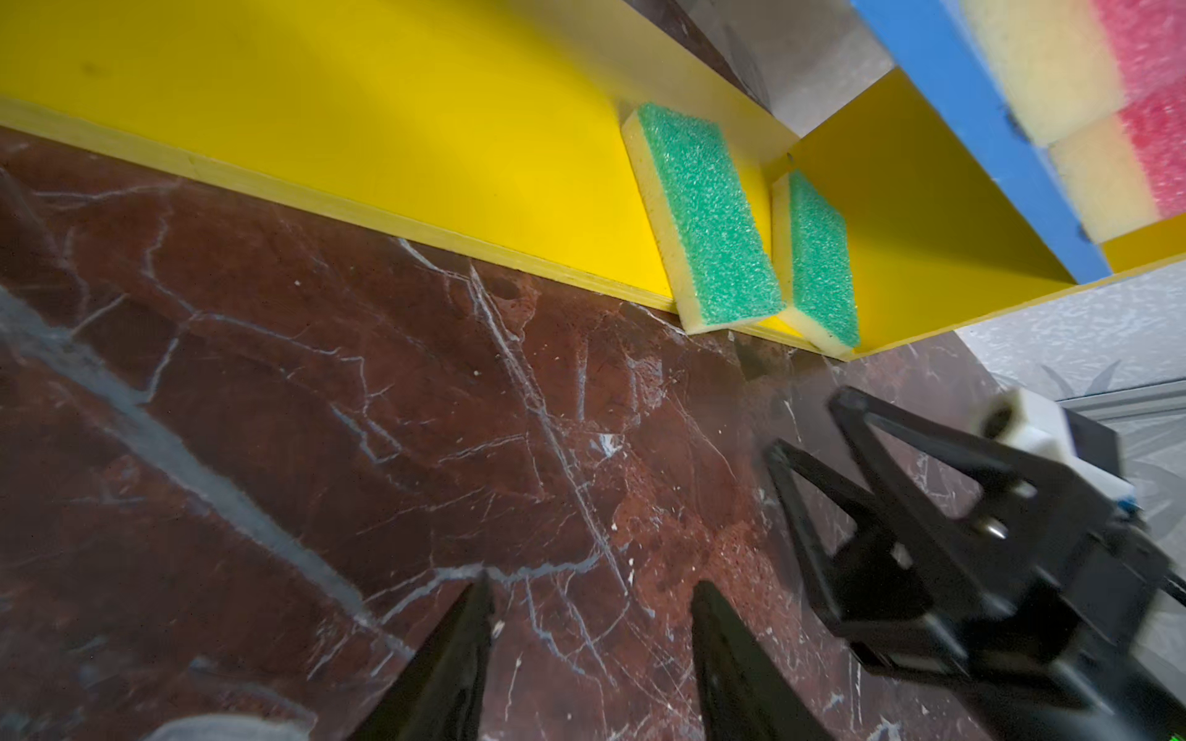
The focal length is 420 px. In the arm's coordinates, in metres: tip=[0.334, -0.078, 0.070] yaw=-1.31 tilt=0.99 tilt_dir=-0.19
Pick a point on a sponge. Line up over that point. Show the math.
Sponge: pixel (723, 279)
Spot straight below the gripper: (485, 590)
Offset right in the image ≈ 0.103 m
Offset up in the image ≈ 0.134 m
Image right, in the arm's axes = (cos(yaw), sin(yaw)) = (cos(-1.31), sin(-1.31)) = (0.258, -0.966)
Image up, in the arm's axes = (-sin(yaw), cos(yaw)) = (0.966, 0.258)
Move = offset right × image right + offset up × image up = 0.103 × (0.258, -0.966) + 0.134 × (0.966, 0.258) = (0.156, -0.065) m
Target = tip + move = (0.334, -0.078) + (0.156, -0.065) = (0.490, -0.143) m
Distance to move = √(0.156² + (-0.065)²) = 0.169 m
Lined up to begin with (within 0.02 m)? 0.169 ≥ 0.02, so no
